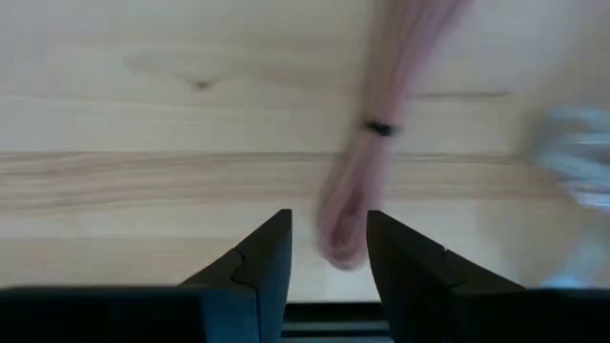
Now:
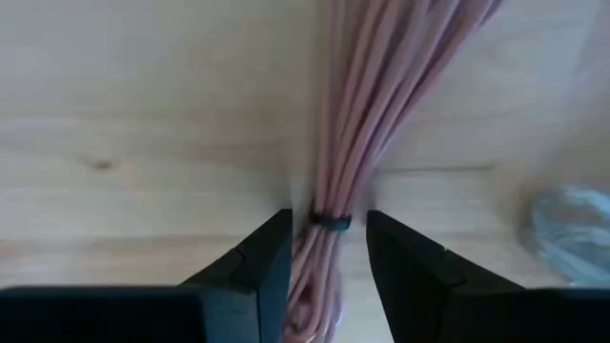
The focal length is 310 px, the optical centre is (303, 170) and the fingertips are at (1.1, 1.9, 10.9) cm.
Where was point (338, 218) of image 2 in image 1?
[387, 129]
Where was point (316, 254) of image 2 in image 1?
[363, 164]
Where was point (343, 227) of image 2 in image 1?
[391, 134]
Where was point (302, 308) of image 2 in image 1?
[346, 220]
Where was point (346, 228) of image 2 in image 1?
[394, 136]
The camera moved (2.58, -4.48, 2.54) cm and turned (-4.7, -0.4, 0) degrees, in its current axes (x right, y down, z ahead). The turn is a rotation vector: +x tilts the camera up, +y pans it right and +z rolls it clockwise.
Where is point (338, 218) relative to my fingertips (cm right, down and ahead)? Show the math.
In image 1: (387, 129)
Lens distortion: small
With the camera's turn undone = (387, 129) rotated by (4.7, 0.4, 0) degrees = (391, 103)
Disparity in y = 103 - 218 = -115 px
Pixels from centre = 103 - 170 = -67 px
Depth = (focal length * move down - pixels from centre * move ahead) / disparity = (310 * (-4.48) - (-67) * 2.54) / (-115) = (-1388.8 - (-170.18)) / (-115) = -1218.62 / (-115) = 10.6 cm
Right of the camera = (x - centre x) * depth / focal length = (338 - 303) * 10.6 / 310 = 1.2 cm
Down from the camera = (y - centre y) * depth / focal length = (218 - 170) * 10.6 / 310 = 1.6 cm
Offset = (right, down, depth) - fingertips = (1.2, 1.6, 10.6) - (1.1, 1.9, 10.9) = (0.1, -0.3, -0.3) cm
Between the fingers? yes
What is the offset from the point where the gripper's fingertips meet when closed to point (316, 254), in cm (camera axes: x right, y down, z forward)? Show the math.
In image 1: (363, 164)
Lens distortion: small
With the camera's turn undone = (363, 164) rotated by (4.7, 0.4, 0) degrees = (366, 138)
Disparity in y = 138 - 254 = -116 px
Pixels from centre = 138 - 170 = -32 px
Depth = (focal length * move down - pixels from centre * move ahead) / disparity = (310 * (-4.48) - (-32) * 2.54) / (-116) = (-1388.8 - (-81.28)) / (-116) = -1307.52 / (-116) = 11.3 cm
Right of the camera = (x - centre x) * depth / focal length = (316 - 303) * 11.3 / 310 = 0.5 cm
Down from the camera = (y - centre y) * depth / focal length = (254 - 170) * 11.3 / 310 = 3.1 cm
Offset = (right, down, depth) - fingertips = (0.5, 3.1, 11.3) - (1.1, 1.9, 10.9) = (-0.6, 1.2, 0.4) cm
Between the fingers? maybe
